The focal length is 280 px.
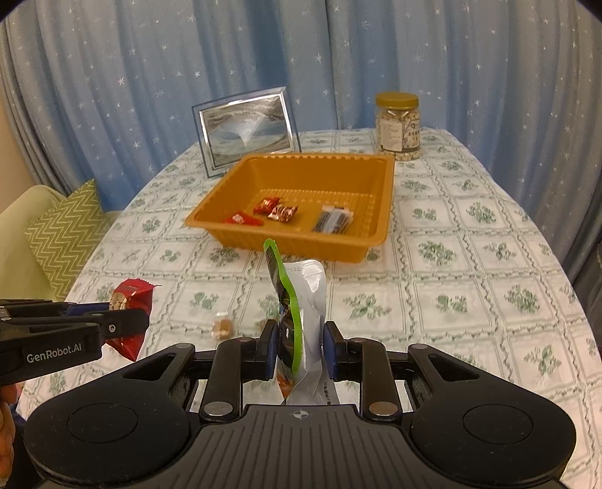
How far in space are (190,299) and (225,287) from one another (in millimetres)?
51

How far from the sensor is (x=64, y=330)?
0.09 meters

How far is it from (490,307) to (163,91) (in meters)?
1.03

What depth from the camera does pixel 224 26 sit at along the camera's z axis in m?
0.58

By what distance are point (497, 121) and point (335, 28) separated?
1.974 ft

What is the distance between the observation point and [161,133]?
0.85 meters

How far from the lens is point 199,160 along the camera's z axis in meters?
0.70

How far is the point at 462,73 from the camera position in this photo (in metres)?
0.61

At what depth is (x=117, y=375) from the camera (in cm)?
6.2

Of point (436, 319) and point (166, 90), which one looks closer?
point (436, 319)

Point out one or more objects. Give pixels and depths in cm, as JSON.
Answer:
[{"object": "green-edged silver snack pouch", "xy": [301, 301], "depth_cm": 12.8}, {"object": "green zigzag cushion", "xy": [64, 233], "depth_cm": 76.5}, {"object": "small caramel candy", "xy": [222, 326], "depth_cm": 30.0}]

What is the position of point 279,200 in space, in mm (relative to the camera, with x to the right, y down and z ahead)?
(-35, -104, 482)

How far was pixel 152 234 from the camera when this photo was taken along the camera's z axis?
48.2 cm

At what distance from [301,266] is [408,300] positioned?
8.19 inches

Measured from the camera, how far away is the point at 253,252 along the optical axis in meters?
0.40

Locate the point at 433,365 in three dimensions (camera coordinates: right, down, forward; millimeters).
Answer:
(43, 34, 79)

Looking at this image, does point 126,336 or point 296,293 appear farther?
point 126,336
